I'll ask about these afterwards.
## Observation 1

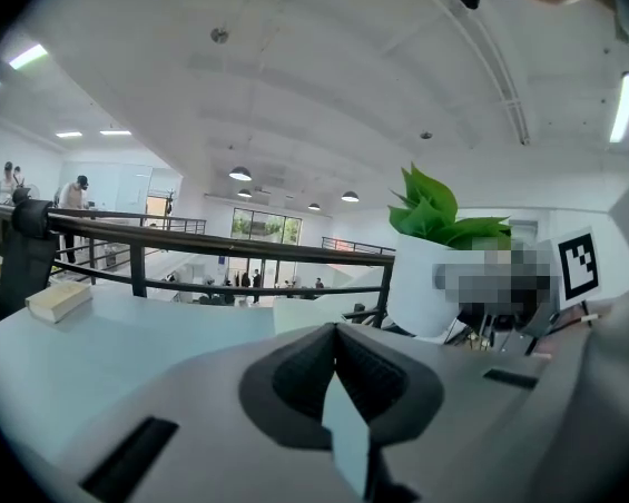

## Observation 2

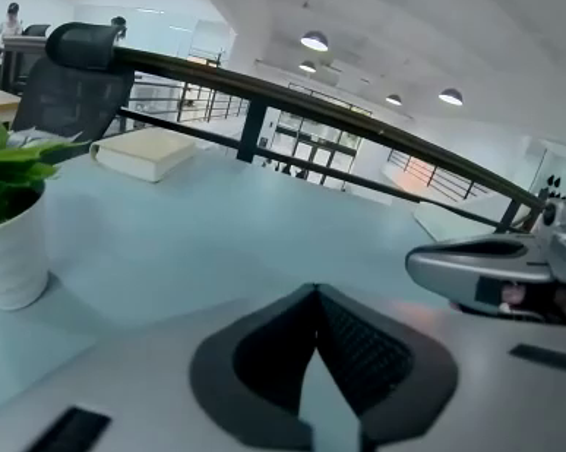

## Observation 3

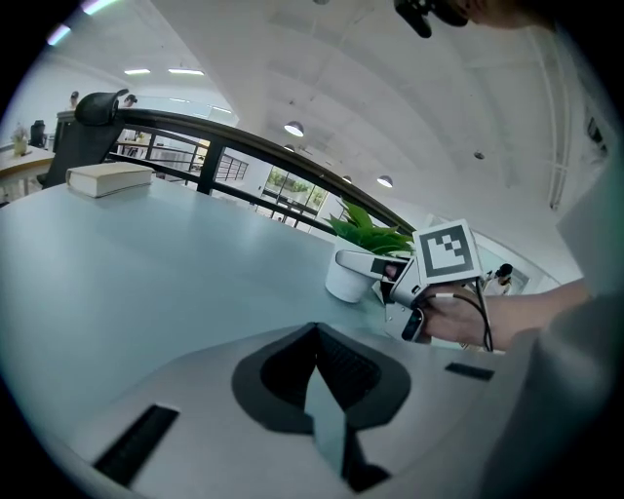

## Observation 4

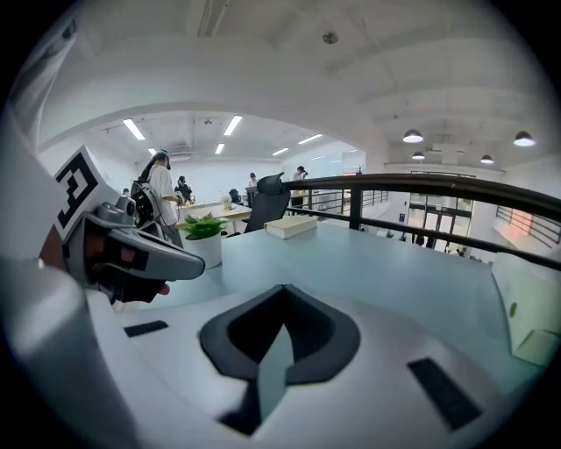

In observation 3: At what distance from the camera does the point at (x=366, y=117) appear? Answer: Roughly 9.8 feet.
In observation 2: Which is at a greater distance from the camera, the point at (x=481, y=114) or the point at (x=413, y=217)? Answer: The point at (x=481, y=114).
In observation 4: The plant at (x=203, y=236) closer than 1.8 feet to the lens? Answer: Yep.
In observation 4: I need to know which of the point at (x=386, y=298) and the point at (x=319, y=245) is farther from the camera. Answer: The point at (x=319, y=245).
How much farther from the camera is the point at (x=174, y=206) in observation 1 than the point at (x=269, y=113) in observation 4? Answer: 6.6 feet.
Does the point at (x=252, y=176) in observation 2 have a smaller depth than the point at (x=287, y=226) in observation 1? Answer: Yep.
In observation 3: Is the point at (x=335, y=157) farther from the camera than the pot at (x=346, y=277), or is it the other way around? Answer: The point at (x=335, y=157).
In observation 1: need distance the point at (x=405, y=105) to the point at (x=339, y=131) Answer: Roughly 5.2 feet.
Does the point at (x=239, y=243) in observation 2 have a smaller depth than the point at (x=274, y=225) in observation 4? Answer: Yep.
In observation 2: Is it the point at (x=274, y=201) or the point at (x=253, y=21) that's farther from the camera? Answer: The point at (x=253, y=21).
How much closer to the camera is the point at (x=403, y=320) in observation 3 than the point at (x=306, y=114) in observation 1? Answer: 8.9 feet.
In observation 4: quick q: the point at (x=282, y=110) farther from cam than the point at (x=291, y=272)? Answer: Yep.
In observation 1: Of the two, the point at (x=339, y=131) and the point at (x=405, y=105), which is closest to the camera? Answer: The point at (x=405, y=105).
